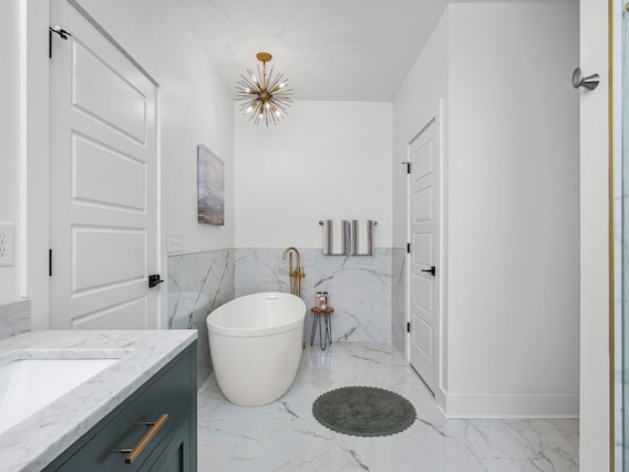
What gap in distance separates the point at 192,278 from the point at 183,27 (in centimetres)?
171

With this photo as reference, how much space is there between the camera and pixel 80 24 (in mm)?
1352

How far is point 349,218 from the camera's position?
12.3 feet

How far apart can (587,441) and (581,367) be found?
246 millimetres

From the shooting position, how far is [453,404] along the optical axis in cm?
215

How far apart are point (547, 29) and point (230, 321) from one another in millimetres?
3034

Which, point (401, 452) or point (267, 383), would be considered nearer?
point (401, 452)

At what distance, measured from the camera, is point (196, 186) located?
2.56 meters

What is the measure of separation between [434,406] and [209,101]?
2.91m

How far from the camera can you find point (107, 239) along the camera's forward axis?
1.53m

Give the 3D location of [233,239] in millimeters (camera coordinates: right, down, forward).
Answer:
(-876, 42, 3683)

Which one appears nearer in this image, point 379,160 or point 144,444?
point 144,444

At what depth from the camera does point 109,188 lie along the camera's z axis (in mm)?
1532

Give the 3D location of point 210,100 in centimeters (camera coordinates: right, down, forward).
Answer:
(-88, -116, 292)

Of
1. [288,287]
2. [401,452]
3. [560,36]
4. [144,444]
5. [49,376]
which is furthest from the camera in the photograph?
[288,287]

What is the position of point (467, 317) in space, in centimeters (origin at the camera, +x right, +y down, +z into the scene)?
(97, 52, 216)

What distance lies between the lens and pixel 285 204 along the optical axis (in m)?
3.75

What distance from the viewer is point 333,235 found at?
363 centimetres

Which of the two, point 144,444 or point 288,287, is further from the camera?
point 288,287

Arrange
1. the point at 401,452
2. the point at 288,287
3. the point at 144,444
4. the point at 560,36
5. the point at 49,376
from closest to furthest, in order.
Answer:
the point at 144,444 → the point at 49,376 → the point at 401,452 → the point at 560,36 → the point at 288,287

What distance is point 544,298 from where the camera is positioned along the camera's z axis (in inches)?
85.2

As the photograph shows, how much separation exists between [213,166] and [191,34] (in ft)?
3.16

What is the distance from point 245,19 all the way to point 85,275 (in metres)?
1.95
